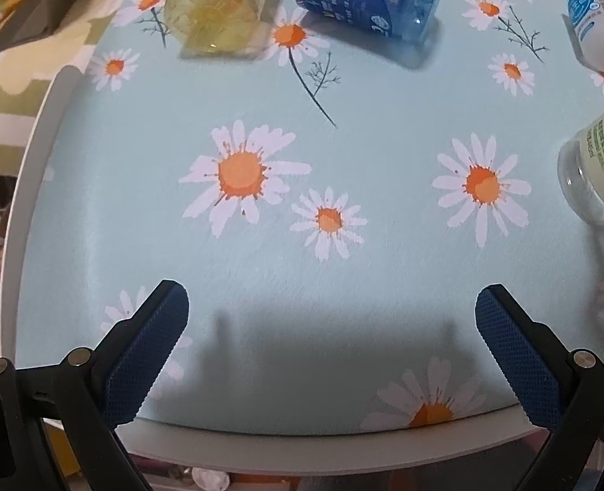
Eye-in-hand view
Let me know the depth of point (573,145).
(1) 121.1 cm (2) 31.1 cm (3) 15.8 cm (4) 61.4 cm
Answer:
3
Give me the depth of point (347,300).
(1) 23.4 cm (2) 16.0 cm (3) 11.0 cm
Answer:
2
distance camera point (183,388)
(1) 7.0 cm (2) 3.2 cm (3) 15.1 cm (4) 32.7 cm
Answer:
3
Straight-line distance, point (353,243) to point (423,120)?
(1) 12.1 cm (2) 8.5 cm
Answer:
2
